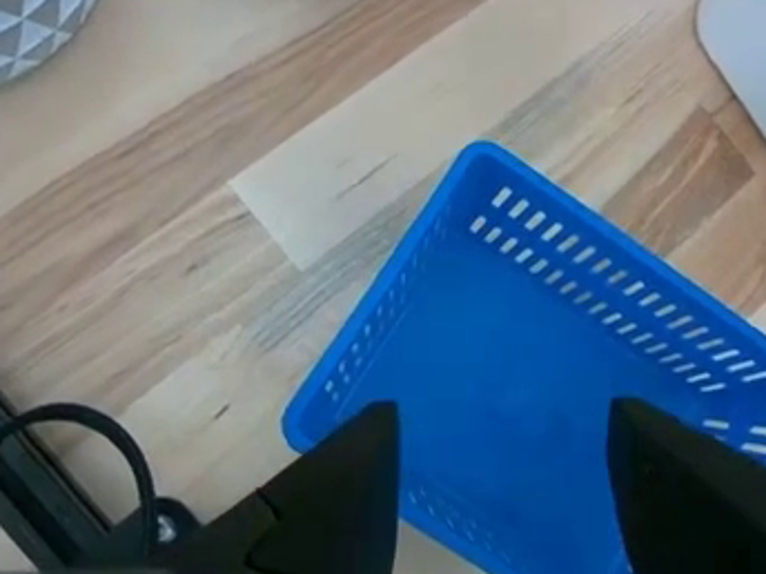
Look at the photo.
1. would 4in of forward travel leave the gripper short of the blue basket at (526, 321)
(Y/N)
Y.
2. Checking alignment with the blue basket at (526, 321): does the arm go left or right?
right
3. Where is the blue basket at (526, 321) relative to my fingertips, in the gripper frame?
1.0in to the right; 1.8in down; 6.6in forward.
